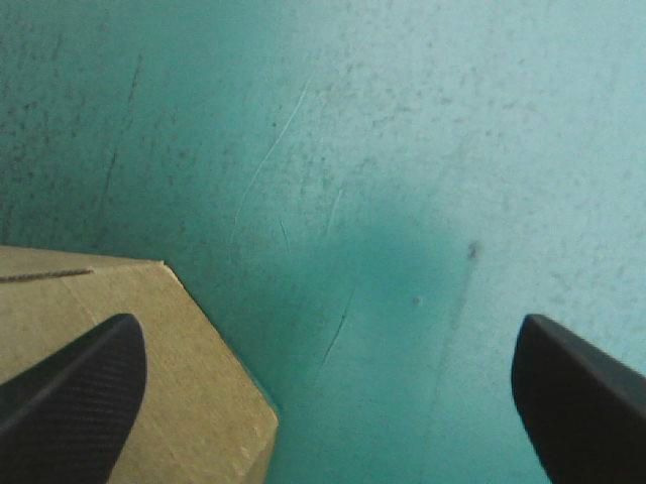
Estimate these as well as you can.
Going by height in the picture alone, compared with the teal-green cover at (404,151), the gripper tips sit lower.
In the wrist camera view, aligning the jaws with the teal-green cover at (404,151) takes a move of 4 cm to the right and 2 cm up.
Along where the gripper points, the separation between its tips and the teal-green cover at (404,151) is 14 cm.
